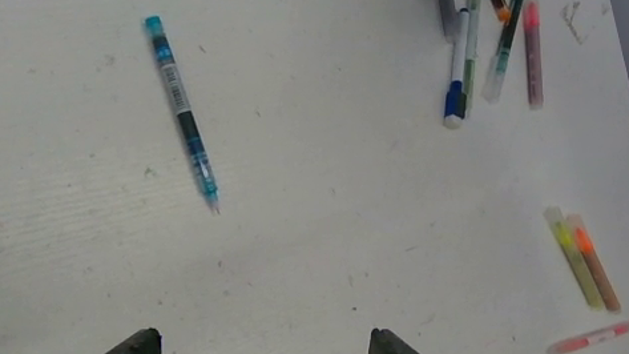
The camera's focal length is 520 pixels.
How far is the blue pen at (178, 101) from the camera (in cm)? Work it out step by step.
Physical size ≈ 12.2 cm
Endpoints: (150, 18), (217, 211)
Size in pixels = √((217 - 150)² + (211 - 18)²) = 204 px
Distance from the camera = focal length · physical size / size in pixels = 520 · 12.2 / 204 = 31.1 cm
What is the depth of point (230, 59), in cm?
33.8
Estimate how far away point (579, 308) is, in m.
0.512
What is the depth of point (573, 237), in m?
0.507
